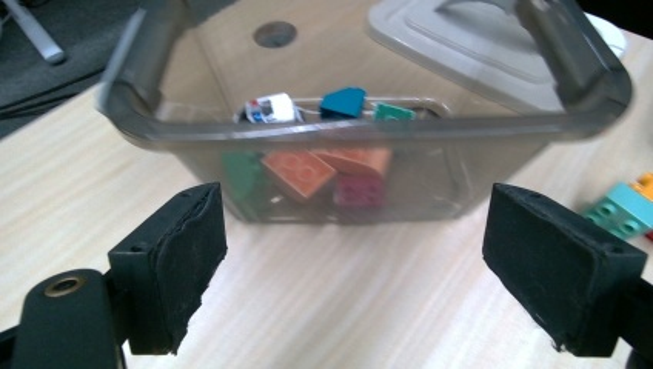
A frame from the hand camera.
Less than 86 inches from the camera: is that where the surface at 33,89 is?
yes
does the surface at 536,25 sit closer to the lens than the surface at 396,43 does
yes
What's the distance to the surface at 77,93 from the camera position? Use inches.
about 48.6 inches
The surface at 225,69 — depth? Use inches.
about 11.1 inches
